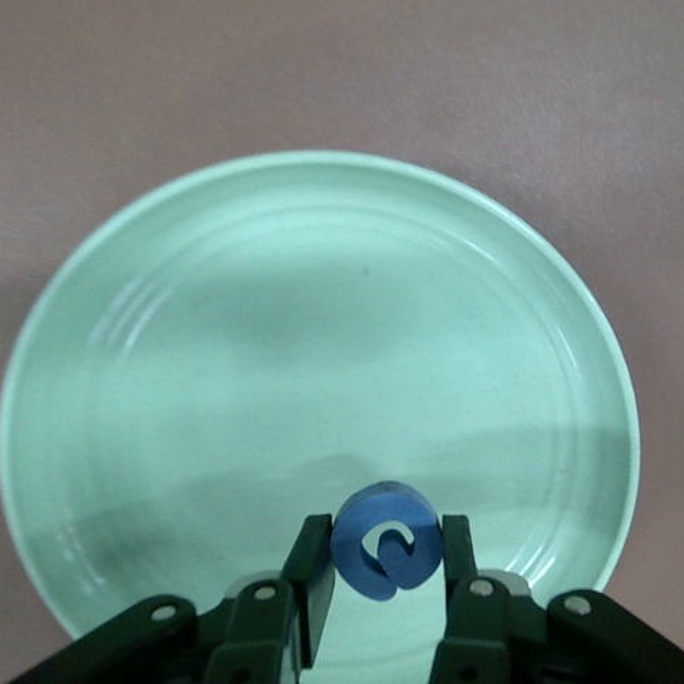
(1) Please work out how wide the small blue letter is. I need it in centimetres. Reply in plain English.
Solution: The small blue letter has a width of 3.1 centimetres.
(2) Find the distance between the small blue letter and the camera. I need it in centimetres. Reply in plain English.
Solution: Measured from the camera, the small blue letter is 15.4 centimetres away.
